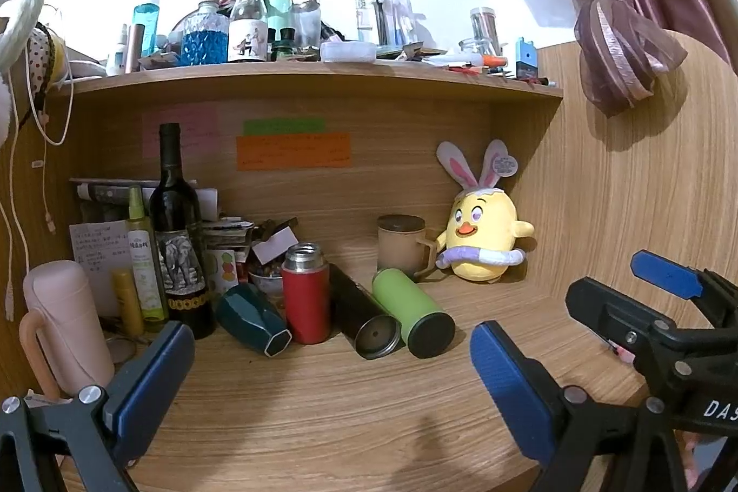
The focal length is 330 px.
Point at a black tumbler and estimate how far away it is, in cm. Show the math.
Position in the image: (363, 318)
Endpoints: (340, 332), (373, 298)
Apparent size = sqrt((373 - 340)^2 + (332 - 298)^2) = 47 px
Actual size ≈ 6.0 cm
Distance from the camera = focal length * actual size / apparent size = 330 * 6.0 / 47 = 42.1 cm
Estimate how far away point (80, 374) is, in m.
0.256
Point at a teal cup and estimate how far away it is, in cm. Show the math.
Position in the image: (252, 318)
Endpoints: (223, 292), (285, 348)
Apparent size = sqrt((285 - 223)^2 + (348 - 292)^2) = 84 px
Actual size ≈ 10.7 cm
Distance from the camera = focal length * actual size / apparent size = 330 * 10.7 / 84 = 42.0 cm
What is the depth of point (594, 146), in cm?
38.2
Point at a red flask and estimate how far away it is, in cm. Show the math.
Position in the image: (305, 294)
Endpoints: (283, 294), (329, 292)
Apparent size = sqrt((329 - 283)^2 + (294 - 292)^2) = 46 px
Actual size ≈ 5.8 cm
Distance from the camera = focal length * actual size / apparent size = 330 * 5.8 / 46 = 41.6 cm
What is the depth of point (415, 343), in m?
0.375
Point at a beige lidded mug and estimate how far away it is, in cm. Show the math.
Position in the image: (402, 245)
Endpoints: (377, 246), (429, 245)
Apparent size = sqrt((429 - 377)^2 + (246 - 245)^2) = 52 px
Actual size ≈ 9.4 cm
Distance from the camera = focal length * actual size / apparent size = 330 * 9.4 / 52 = 59.7 cm
